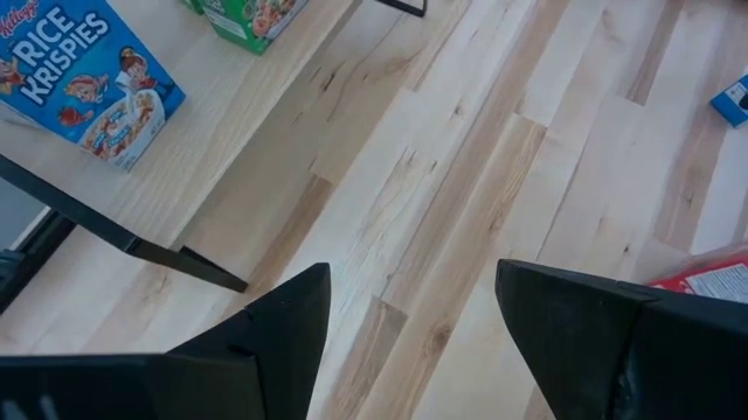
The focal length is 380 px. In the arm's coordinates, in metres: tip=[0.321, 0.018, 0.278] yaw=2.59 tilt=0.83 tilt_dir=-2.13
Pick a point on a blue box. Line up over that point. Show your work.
Blue box: pixel (87, 83)
Where the gripper would land: (386, 369)
Error right in the image: about -0.167 m
Error up in the image: about 0.123 m
Image right, in the arm's axes = (cos(yaw), sin(yaw)) = (cos(2.59), sin(2.59)) = (-0.852, 0.524)
Image up, in the arm's axes = (-sin(yaw), cos(yaw)) = (-0.524, -0.852)
Move = error right * image right + error up * image up = -0.167 * (-0.852, 0.524) + 0.123 * (-0.524, -0.852) = (0.078, -0.192) m
Goal = tip + move = (0.321, 0.018) + (0.078, -0.192) = (0.399, -0.174) m
Distance to move = sqrt(0.078^2 + (-0.192)^2) = 0.207 m
Lined up before the move (within 0.02 m)? 0.207 >= 0.02, so no
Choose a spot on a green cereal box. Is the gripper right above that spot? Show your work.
Green cereal box: pixel (250, 21)
Where the gripper would land: (386, 369)
Error right in the image: about -0.097 m
Error up in the image: about 0.203 m
Image right, in the arm's axes = (cos(yaw), sin(yaw)) = (cos(2.59), sin(2.59)) = (-0.852, 0.524)
Image up, in the arm's axes = (-sin(yaw), cos(yaw)) = (-0.524, -0.852)
Move = error right * image right + error up * image up = -0.097 * (-0.852, 0.524) + 0.203 * (-0.524, -0.852) = (-0.024, -0.224) m
Goal = tip + move = (0.321, 0.018) + (-0.024, -0.224) = (0.297, -0.206) m
Distance to move = sqrt((-0.024)^2 + (-0.224)^2) = 0.225 m
Lined up (within 0.02 m)? 0.225 >= 0.02, so no
